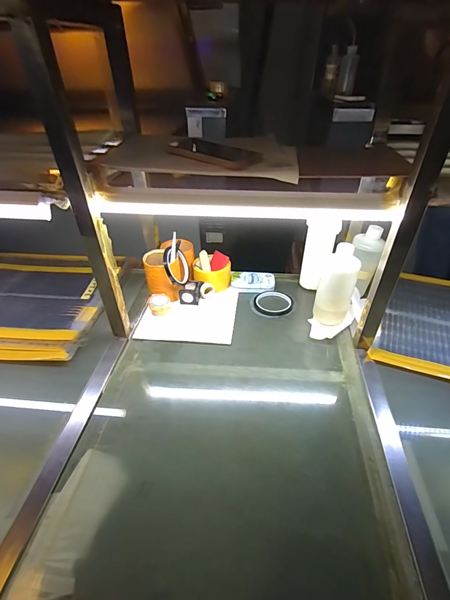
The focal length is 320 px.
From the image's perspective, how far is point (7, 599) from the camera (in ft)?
1.012

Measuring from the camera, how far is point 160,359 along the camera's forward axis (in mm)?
623

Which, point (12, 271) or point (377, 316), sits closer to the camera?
point (377, 316)

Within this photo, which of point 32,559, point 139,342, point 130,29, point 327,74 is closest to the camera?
point 32,559

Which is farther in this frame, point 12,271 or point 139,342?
point 12,271

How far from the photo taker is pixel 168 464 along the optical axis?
17.48 inches

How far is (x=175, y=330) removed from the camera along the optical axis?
0.726 m

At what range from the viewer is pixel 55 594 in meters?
0.310

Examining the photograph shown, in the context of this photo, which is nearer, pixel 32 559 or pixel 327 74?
pixel 32 559

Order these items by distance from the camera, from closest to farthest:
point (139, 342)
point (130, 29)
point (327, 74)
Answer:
point (139, 342), point (130, 29), point (327, 74)

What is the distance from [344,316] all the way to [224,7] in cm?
189.0

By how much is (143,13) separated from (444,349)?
1.618m

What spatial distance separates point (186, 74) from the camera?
176.8 centimetres

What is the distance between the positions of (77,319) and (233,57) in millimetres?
1977

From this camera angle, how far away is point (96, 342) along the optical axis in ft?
2.162

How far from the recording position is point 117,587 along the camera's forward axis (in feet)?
1.056

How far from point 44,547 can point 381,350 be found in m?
0.646

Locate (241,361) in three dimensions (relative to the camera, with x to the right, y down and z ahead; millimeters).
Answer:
(32, 127, 615)

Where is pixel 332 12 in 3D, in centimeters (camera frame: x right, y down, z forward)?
(58.5, -152.8, 200.5)

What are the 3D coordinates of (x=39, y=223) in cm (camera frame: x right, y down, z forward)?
(-130.7, -50.2, 234.6)

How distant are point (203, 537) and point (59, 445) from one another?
0.263m

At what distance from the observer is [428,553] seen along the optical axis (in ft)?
1.088

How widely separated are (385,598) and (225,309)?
0.595m
